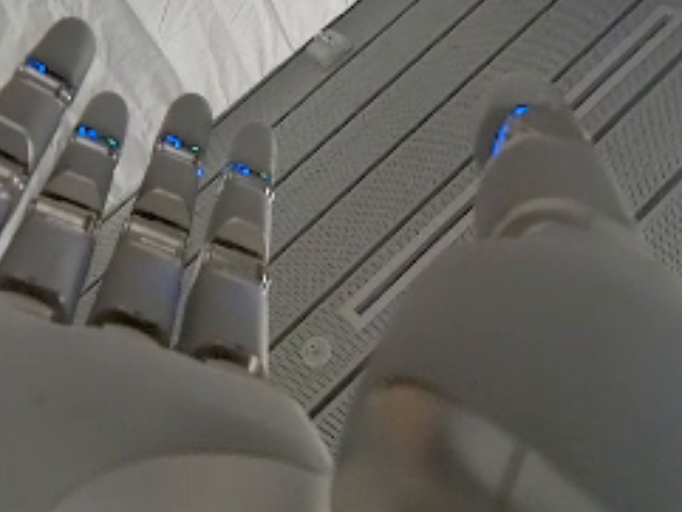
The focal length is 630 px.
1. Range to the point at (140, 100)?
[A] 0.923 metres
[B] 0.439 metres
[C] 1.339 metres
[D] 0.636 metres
A
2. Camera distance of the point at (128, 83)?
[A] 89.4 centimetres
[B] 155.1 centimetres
A
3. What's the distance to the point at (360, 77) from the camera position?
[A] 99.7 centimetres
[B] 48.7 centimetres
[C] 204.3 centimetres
C
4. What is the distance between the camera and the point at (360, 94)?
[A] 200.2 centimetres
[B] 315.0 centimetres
A
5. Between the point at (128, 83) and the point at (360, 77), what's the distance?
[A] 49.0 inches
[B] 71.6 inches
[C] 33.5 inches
A
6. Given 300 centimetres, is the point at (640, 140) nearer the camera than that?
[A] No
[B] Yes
B
